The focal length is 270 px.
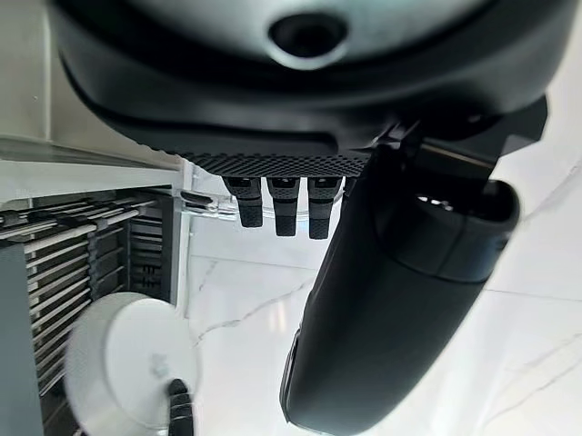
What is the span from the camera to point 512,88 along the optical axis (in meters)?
0.051

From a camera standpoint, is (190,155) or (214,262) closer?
(190,155)

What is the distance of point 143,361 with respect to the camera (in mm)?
303

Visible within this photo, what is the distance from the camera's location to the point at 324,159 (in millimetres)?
82

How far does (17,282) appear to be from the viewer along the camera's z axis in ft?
0.477

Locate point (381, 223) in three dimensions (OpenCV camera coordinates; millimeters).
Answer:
(16, -1, 56)

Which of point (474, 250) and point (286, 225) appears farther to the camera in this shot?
point (286, 225)

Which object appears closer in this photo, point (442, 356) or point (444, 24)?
point (444, 24)

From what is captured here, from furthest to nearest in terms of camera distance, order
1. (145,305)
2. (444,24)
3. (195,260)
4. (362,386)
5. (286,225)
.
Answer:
1. (195,260)
2. (145,305)
3. (286,225)
4. (362,386)
5. (444,24)

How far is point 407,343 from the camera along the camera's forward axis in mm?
64

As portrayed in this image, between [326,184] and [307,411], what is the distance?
0.092 meters

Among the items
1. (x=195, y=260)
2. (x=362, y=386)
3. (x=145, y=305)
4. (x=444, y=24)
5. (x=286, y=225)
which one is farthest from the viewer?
(x=195, y=260)

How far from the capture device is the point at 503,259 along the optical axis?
0.671 metres

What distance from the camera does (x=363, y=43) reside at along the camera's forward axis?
0.155 ft

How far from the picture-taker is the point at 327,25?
47 millimetres

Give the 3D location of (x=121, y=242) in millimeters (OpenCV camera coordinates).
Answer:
(-274, 20, 416)

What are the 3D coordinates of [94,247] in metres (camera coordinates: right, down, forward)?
(-0.262, 0.023, 0.346)

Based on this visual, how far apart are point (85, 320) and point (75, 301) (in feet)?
0.195

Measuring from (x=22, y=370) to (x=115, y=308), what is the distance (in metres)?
0.148

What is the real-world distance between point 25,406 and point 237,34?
0.239m

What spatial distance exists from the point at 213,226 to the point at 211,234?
0.75 inches

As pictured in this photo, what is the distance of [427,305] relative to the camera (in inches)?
2.33
